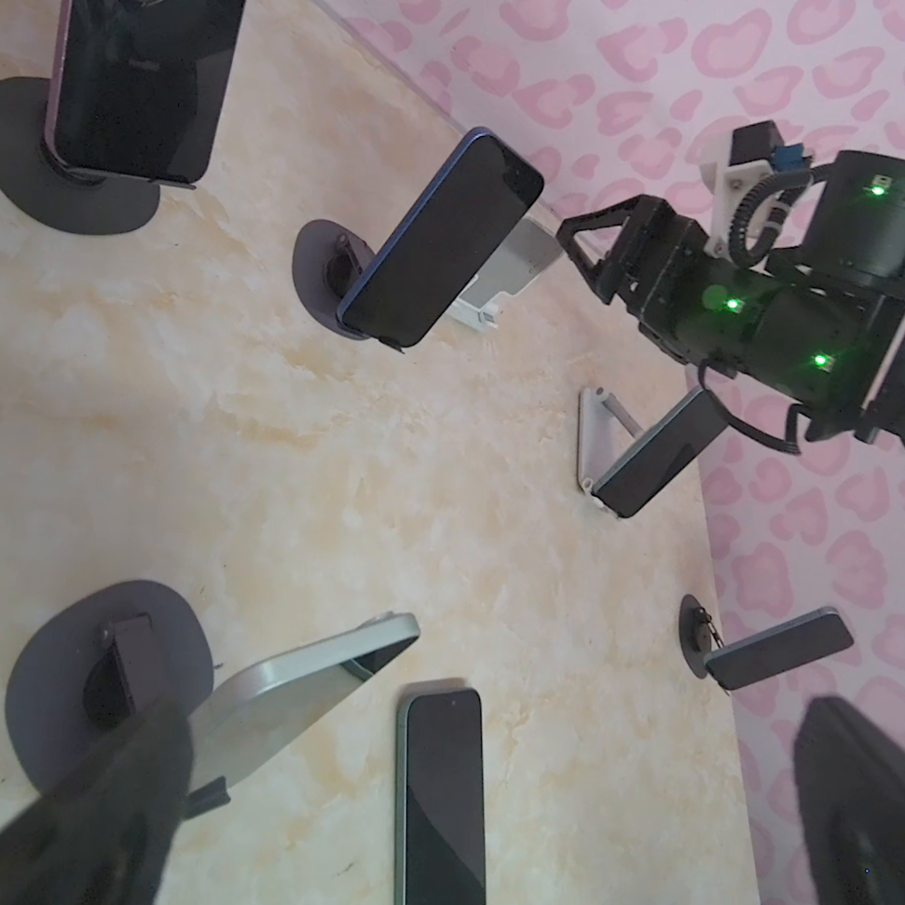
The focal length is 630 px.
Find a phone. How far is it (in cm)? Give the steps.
Pixel: (481, 194)
Endpoints: (366, 334), (513, 152)
Size in the image = √((513 − 366)² + (334 − 152)²) = 234 px
Real size ≈ 14.4 cm
Distance from the camera = focal length × real size / size in the image = 630 × 14.4 / 234 = 38.8 cm
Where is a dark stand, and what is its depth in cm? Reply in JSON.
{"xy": [83, 205], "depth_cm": 33.0}
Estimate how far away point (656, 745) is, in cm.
61.6
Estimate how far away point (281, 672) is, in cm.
17.3
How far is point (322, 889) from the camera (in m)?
0.330
